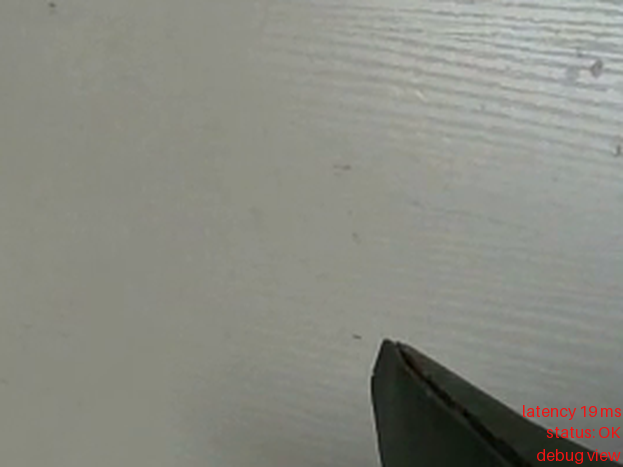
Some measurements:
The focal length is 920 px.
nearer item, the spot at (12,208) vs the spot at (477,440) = spot at (477,440)
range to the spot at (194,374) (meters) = 0.31
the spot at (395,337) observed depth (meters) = 0.28
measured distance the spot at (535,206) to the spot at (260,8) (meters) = 0.11
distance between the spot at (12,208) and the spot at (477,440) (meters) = 0.27
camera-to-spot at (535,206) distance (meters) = 0.27
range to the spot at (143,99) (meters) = 0.32
